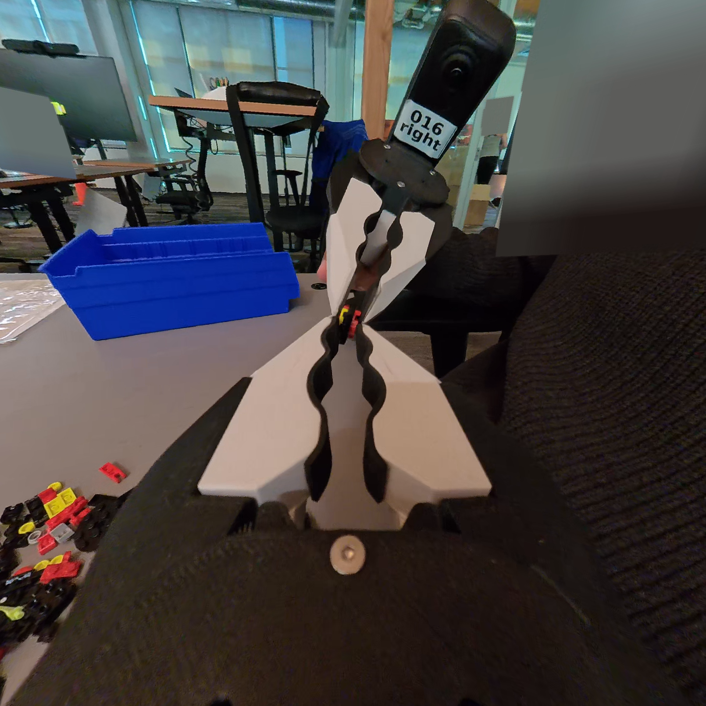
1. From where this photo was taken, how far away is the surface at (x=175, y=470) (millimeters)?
68 millimeters
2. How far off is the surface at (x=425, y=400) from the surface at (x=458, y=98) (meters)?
0.204 meters
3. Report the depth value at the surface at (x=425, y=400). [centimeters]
8.7 centimeters
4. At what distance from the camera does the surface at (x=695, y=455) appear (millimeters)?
134 millimeters
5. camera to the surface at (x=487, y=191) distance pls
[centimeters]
439.9 centimeters
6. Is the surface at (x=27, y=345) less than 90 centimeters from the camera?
yep
